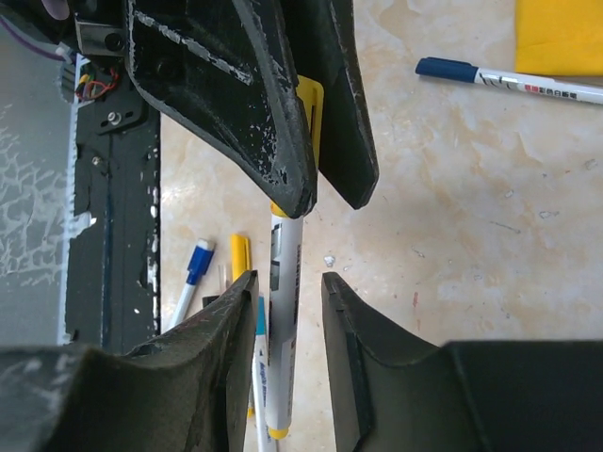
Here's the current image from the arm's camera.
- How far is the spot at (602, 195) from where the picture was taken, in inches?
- I'd estimate 8.6 in.
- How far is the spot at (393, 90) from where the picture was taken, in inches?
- I'd estimate 11.2 in.
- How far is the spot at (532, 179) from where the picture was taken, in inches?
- I'd estimate 9.3 in.
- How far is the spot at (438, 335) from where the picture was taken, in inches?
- I'd estimate 9.5 in.
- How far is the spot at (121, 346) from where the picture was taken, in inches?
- I'd estimate 13.5 in.
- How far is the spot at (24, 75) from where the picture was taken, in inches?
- I'd estimate 19.0 in.
